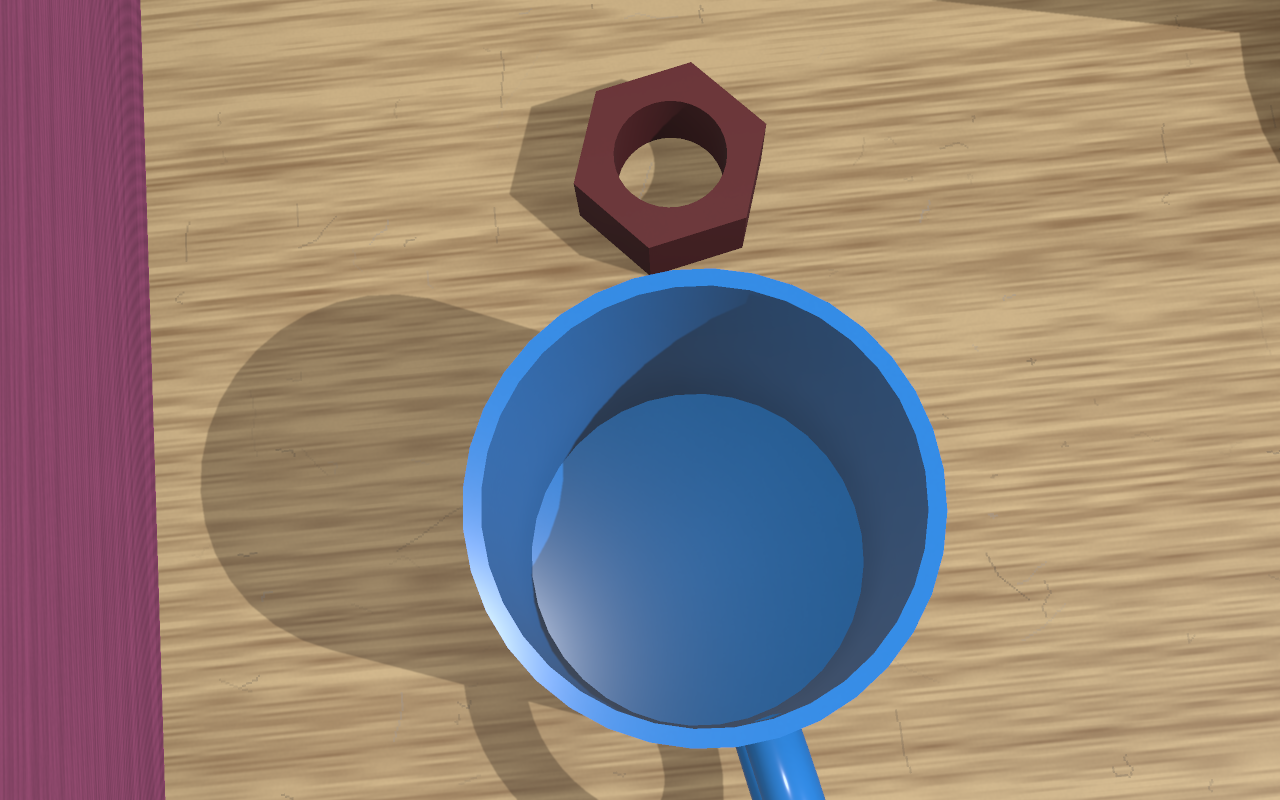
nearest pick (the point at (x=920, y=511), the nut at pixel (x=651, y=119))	the point at (x=920, y=511)
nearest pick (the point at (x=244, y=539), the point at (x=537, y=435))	the point at (x=537, y=435)
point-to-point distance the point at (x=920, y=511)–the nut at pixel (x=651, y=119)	12.7 centimetres
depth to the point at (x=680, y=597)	30.3 centimetres
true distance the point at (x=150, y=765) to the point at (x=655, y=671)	10.8 centimetres
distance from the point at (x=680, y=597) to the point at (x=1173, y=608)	10.7 centimetres
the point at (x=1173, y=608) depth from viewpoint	30.4 centimetres
